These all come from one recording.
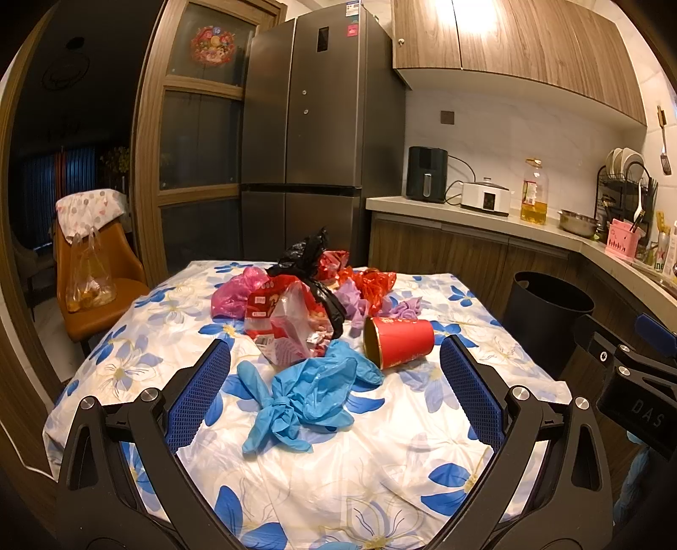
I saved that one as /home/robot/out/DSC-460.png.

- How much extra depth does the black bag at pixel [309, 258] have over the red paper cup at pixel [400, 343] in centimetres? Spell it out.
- seven centimetres
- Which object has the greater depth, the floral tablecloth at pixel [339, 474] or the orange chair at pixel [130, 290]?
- the orange chair
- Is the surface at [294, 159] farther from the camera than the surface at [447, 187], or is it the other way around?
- the surface at [447, 187]
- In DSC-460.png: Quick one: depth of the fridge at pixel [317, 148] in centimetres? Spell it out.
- one hundred two centimetres
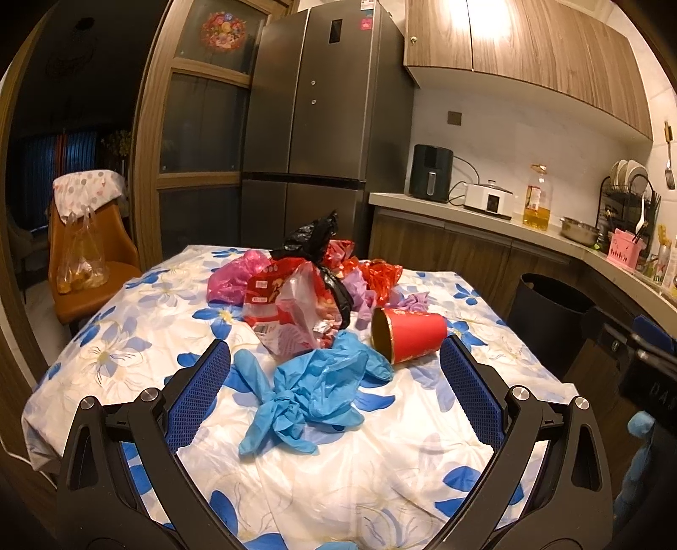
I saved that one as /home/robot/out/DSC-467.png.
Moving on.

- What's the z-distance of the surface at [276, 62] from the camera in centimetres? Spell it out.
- ninety-eight centimetres
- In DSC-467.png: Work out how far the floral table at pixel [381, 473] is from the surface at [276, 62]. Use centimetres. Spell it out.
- one hundred fifty-two centimetres
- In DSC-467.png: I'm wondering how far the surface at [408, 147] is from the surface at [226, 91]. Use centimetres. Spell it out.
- one hundred thirteen centimetres
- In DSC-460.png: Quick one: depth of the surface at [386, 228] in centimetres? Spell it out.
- one hundred eleven centimetres
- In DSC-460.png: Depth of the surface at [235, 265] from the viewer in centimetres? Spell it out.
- sixty-six centimetres
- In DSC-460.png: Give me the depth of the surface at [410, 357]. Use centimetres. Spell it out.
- thirty-one centimetres
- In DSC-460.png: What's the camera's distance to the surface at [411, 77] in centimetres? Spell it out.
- one hundred twelve centimetres
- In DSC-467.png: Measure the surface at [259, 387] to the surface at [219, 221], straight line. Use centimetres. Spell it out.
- one hundred thirty-one centimetres
